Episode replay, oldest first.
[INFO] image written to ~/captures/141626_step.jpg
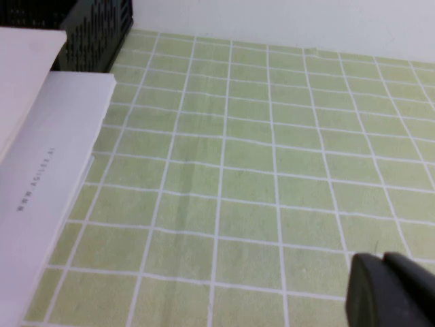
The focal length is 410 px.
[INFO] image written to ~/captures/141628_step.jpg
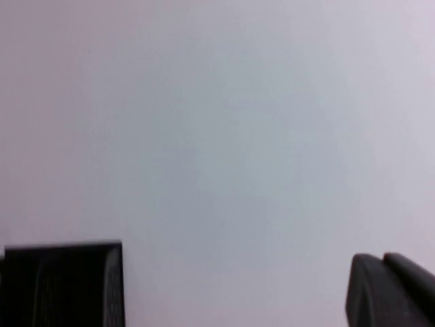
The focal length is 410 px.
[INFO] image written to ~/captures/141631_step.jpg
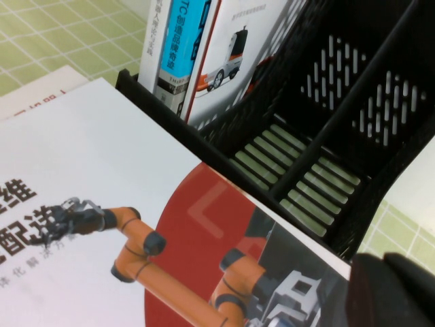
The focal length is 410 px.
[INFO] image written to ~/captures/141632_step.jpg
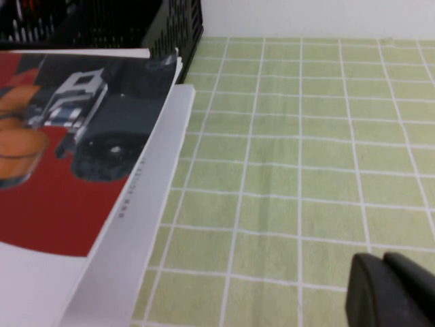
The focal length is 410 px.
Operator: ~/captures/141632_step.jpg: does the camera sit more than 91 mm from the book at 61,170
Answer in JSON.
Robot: {"result": true}
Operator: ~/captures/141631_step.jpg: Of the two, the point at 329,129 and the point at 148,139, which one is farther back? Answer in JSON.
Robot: {"result": "point at 329,129"}
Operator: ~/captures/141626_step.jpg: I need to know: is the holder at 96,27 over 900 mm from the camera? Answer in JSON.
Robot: {"result": false}
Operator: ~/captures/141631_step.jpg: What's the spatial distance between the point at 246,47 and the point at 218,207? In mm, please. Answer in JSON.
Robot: {"result_mm": 185}
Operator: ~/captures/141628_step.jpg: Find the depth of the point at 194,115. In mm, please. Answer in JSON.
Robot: {"result_mm": 321}
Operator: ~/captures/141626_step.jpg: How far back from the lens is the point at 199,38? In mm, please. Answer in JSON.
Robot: {"result_mm": 510}
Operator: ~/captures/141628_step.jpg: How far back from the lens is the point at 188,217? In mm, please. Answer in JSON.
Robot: {"result_mm": 314}
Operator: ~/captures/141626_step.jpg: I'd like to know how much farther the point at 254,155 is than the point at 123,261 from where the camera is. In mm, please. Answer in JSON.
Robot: {"result_mm": 94}
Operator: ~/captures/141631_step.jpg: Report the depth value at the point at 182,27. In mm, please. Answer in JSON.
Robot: {"result_mm": 342}
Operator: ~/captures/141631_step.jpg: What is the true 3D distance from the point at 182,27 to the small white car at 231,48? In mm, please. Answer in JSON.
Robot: {"result_mm": 61}
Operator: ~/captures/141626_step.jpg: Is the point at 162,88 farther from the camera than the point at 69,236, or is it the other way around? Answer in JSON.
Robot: {"result": "point at 162,88"}
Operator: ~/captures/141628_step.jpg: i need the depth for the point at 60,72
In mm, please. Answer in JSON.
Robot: {"result_mm": 315}
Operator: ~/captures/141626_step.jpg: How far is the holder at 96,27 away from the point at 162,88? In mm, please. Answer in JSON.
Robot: {"result_mm": 84}
